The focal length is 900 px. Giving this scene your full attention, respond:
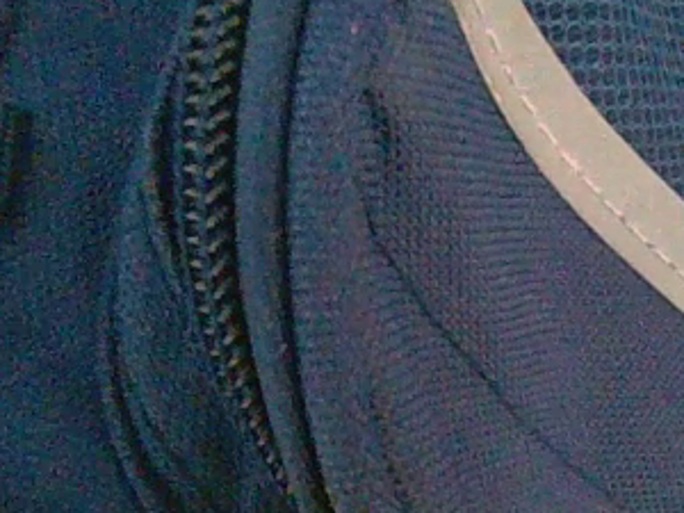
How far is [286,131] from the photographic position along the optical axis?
7.3cm

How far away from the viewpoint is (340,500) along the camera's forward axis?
0.070m

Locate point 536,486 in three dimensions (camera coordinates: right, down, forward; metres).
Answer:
(0.021, 0.025, 0.094)

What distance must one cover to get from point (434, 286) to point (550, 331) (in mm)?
20

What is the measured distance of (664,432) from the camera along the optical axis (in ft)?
0.357

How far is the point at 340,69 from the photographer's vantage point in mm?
74

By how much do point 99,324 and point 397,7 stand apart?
0.041 metres

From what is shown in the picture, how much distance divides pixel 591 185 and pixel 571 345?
0.019 m

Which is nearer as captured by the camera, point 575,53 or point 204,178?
point 204,178

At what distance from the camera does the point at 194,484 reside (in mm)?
85

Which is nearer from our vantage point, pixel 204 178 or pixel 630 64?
pixel 204 178

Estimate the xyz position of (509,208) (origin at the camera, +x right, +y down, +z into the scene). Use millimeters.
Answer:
(18, -5, 95)

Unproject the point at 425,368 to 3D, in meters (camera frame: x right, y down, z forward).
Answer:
(0.008, 0.010, 0.083)

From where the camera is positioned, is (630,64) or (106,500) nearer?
(106,500)

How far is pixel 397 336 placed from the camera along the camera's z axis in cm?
8.0

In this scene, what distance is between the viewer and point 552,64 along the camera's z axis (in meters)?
0.100

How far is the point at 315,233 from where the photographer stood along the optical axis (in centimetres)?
7.2

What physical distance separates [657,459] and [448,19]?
0.197ft

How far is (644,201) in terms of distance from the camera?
11.0 centimetres

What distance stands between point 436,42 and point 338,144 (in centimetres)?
2.0
